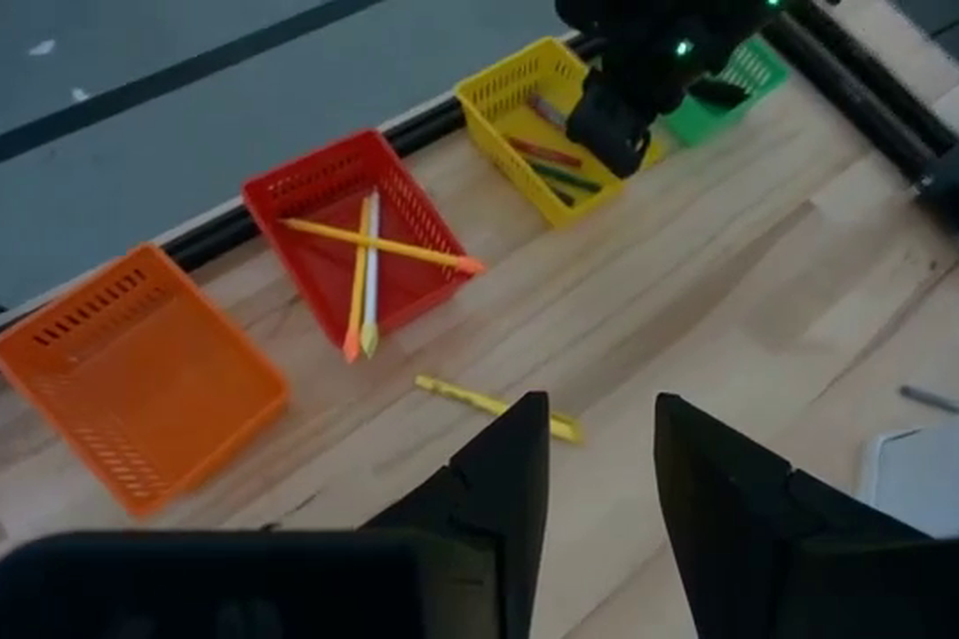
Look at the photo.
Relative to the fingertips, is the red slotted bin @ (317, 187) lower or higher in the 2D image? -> higher
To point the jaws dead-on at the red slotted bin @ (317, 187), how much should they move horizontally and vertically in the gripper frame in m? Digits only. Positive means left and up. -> 0.201, 0.003
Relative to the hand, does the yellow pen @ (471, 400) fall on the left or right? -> left
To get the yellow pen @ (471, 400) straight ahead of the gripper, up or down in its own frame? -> down
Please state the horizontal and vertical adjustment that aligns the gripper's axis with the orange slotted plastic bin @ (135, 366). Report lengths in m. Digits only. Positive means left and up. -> 0.315, -0.113
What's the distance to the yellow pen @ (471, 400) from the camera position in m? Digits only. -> 0.439
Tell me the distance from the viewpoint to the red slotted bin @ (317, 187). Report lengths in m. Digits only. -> 0.455
